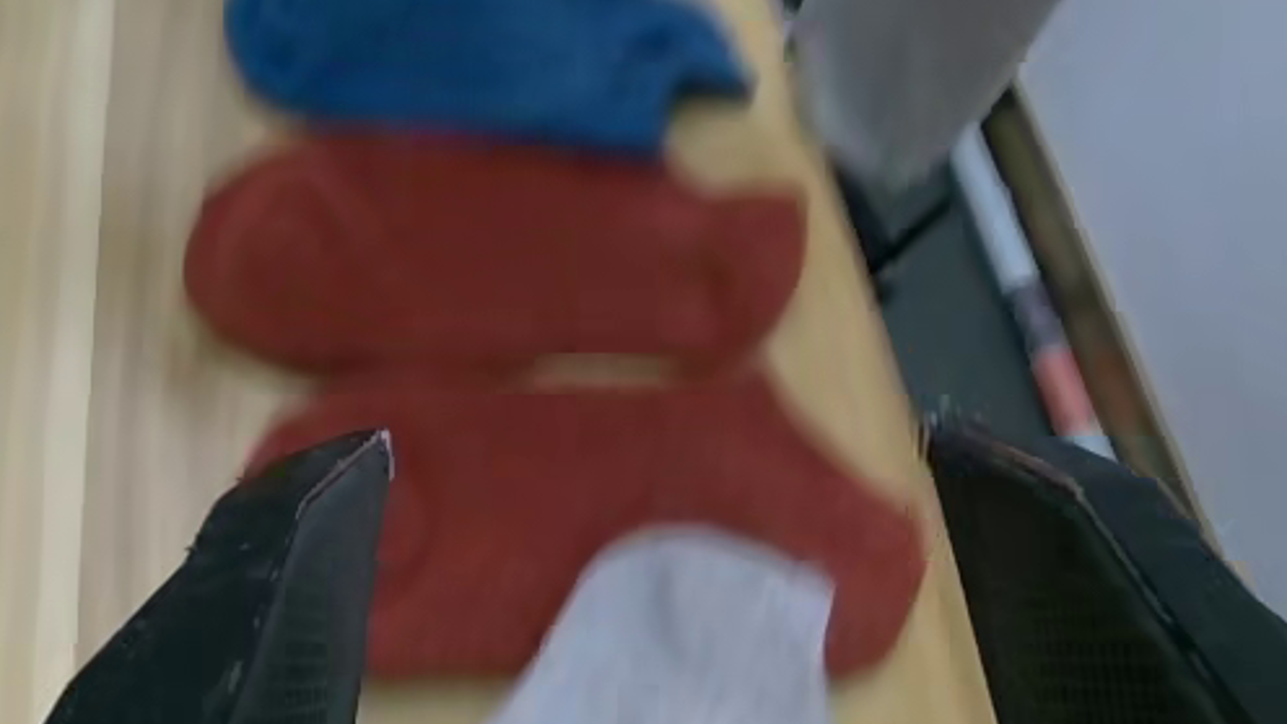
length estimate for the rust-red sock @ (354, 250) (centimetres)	18.3
